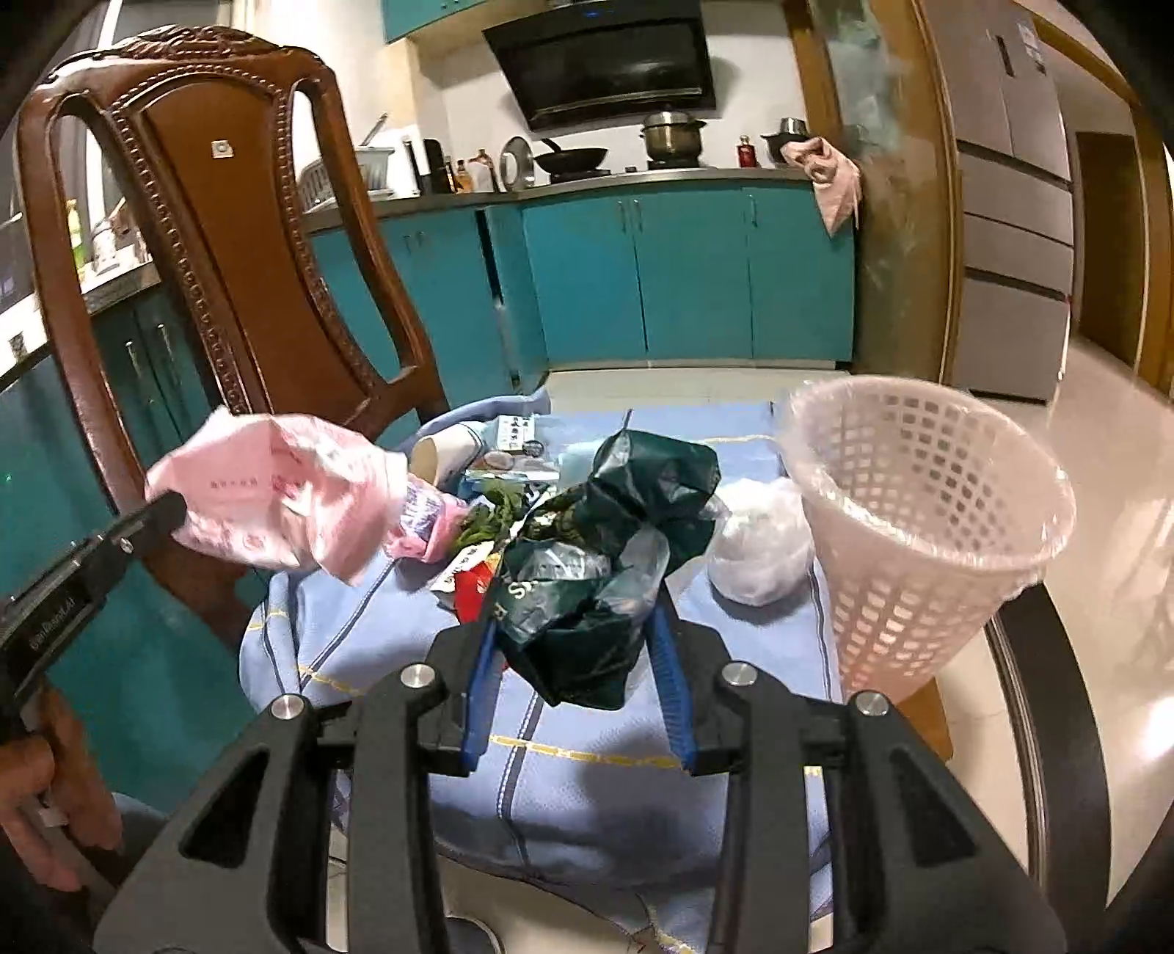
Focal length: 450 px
the dark green plastic bag located at (572, 591) width across = 1.5 inches
the white woven basket located at (935, 508) camera depth = 15.5 inches
the dark green plastic bag located at (572, 591) len = 2.7 inches
the white plastic bag located at (760, 555)–the white woven basket located at (935, 508) distance = 13.4 inches
the white plastic bag located at (760, 555) z distance from camera = 9.1 inches
